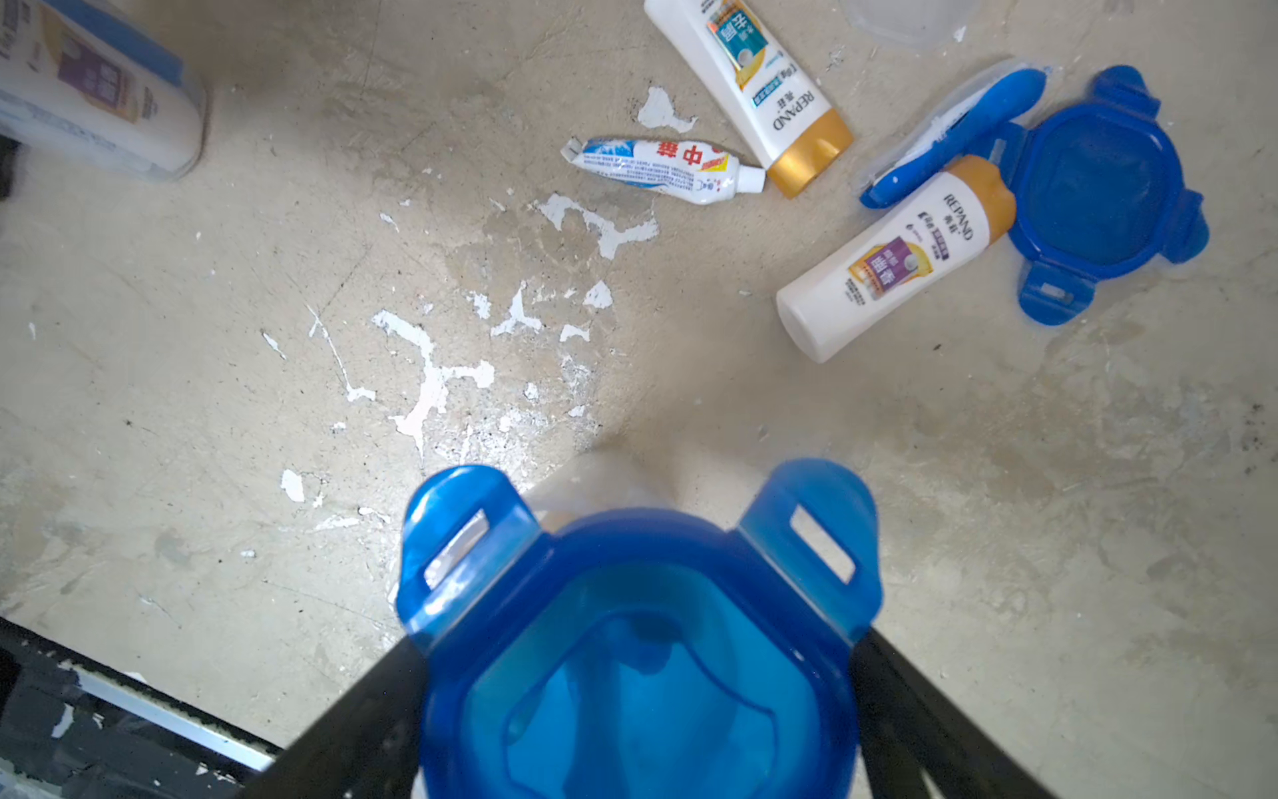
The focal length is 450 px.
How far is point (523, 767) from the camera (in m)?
0.08
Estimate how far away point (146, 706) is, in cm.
24.6
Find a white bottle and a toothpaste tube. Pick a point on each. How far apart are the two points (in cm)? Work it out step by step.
White bottle: at (960, 209), depth ≈ 21.5 cm
Toothpaste tube: at (699, 173), depth ≈ 23.0 cm
Offset in the image plane ≈ 12.5 cm
Depth offset = 23.0 − 21.5 = 1.5 cm
Distance = √(offset in the image plane² + depth offset²) = √(12.5² + 1.5²) = 12.6 cm
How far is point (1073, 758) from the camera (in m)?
0.24
